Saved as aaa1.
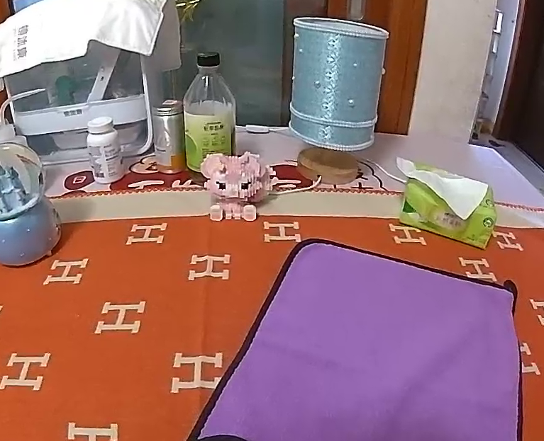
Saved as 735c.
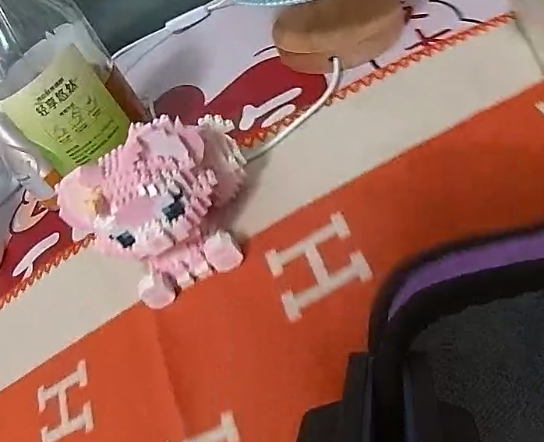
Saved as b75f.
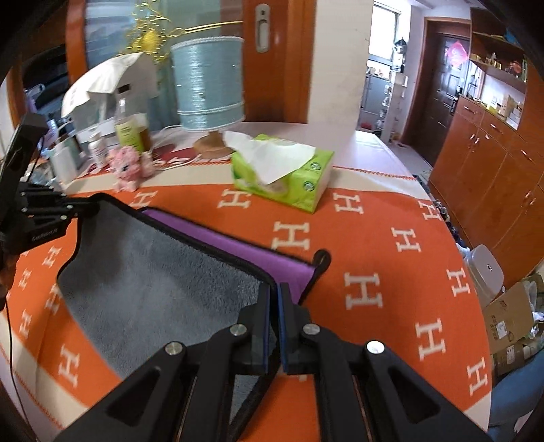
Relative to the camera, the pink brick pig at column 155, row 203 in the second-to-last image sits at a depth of 22.4 cm.
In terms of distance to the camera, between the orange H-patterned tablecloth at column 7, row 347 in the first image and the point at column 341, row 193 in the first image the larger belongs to the point at column 341, row 193 in the first image.
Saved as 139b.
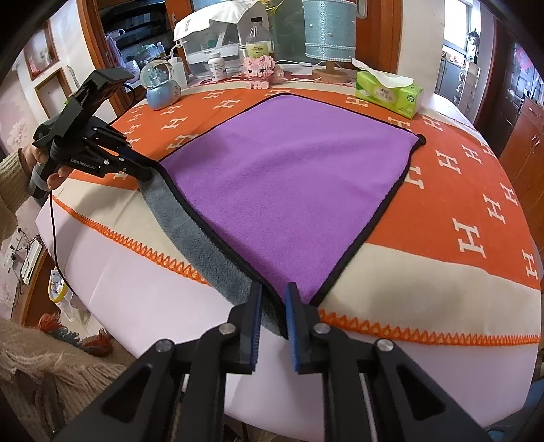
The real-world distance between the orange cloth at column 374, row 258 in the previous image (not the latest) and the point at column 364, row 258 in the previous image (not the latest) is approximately 1.5 cm.
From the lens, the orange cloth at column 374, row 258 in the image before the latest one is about 24.3 cm away.
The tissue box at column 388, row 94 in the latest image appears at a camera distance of 28.9 cm.
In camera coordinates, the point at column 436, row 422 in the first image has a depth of 34.2 cm.
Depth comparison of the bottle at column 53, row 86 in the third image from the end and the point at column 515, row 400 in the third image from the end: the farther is the bottle at column 53, row 86 in the third image from the end.
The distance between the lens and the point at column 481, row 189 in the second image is 22.5 cm.
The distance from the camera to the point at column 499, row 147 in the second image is 23.6 cm.
